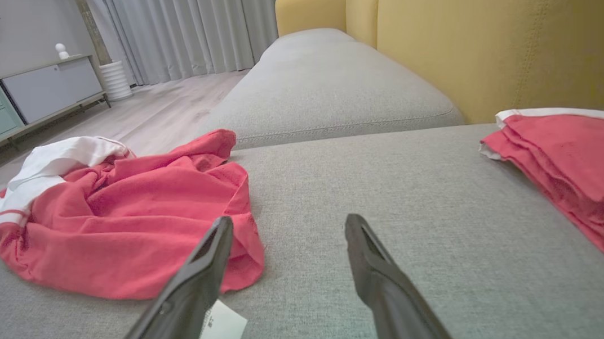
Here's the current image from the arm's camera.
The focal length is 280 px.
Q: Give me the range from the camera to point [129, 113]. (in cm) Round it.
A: Approx. 233 cm
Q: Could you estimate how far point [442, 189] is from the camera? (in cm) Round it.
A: Approx. 23 cm
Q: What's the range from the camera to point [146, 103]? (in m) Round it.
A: Approx. 2.57 m
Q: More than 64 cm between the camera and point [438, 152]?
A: No
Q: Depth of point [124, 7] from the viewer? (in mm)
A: Approx. 3234 mm
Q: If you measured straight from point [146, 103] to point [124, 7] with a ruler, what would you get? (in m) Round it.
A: Approx. 1.55 m
